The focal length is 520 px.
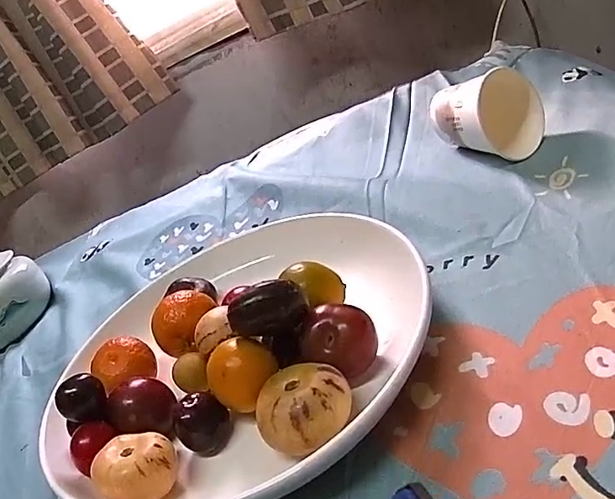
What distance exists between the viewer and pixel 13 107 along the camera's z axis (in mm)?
962

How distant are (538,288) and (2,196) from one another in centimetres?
124.4

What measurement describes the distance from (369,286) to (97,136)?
880mm

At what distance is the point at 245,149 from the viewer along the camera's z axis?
3.759ft

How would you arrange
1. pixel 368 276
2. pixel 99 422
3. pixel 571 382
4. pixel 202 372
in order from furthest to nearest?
pixel 368 276 → pixel 202 372 → pixel 99 422 → pixel 571 382

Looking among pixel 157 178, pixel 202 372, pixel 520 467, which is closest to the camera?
pixel 520 467

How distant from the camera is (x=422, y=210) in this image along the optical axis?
37.7 cm

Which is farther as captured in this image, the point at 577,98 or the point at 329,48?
the point at 329,48

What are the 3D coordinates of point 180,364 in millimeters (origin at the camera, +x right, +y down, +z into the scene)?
(-75, 68, 294)

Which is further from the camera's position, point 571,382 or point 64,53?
point 64,53

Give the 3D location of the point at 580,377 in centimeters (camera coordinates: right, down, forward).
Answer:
(12.7, 4.9, 20.6)

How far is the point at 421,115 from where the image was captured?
1.781 feet

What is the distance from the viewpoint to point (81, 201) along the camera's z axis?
3.888ft

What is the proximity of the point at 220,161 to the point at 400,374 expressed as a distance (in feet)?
3.301

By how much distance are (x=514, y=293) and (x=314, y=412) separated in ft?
0.441

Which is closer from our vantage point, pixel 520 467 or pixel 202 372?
pixel 520 467

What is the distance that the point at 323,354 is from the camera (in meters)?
0.246

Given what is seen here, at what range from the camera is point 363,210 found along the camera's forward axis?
406 millimetres

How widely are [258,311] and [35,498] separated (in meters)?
0.203

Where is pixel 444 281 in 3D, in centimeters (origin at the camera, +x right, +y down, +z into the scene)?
(8.4, 1.6, 30.6)

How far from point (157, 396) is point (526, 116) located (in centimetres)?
34.9

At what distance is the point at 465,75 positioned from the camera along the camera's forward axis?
567 millimetres

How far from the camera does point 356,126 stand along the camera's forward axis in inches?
22.55
